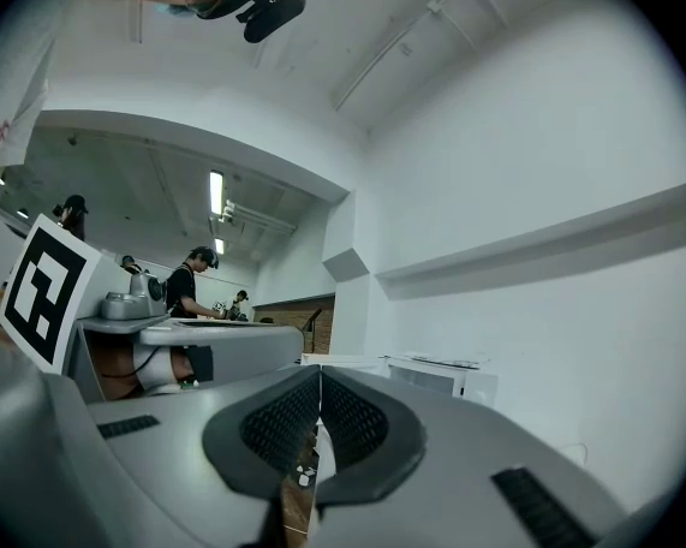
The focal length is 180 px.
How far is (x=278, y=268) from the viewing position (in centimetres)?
370.0

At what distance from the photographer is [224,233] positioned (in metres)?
3.816

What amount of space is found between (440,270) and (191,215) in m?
5.625

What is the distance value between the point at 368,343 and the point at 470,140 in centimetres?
130.7

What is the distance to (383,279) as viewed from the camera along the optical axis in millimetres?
1240

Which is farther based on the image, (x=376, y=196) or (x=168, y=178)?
(x=168, y=178)

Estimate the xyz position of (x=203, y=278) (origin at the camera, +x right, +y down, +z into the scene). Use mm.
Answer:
(-4374, 108, 4787)

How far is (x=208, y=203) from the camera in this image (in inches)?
133.47

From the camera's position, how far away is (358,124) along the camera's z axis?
1631mm

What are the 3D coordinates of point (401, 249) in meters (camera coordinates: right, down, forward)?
(0.346, -0.145, 1.047)

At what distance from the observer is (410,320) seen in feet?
3.482

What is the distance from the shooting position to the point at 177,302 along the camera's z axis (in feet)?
3.106

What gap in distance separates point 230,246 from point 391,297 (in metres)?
5.680

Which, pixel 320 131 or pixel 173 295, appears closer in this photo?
pixel 173 295

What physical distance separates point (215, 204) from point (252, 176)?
0.994 m

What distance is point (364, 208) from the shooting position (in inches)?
50.84

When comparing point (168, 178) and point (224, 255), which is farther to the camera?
point (224, 255)
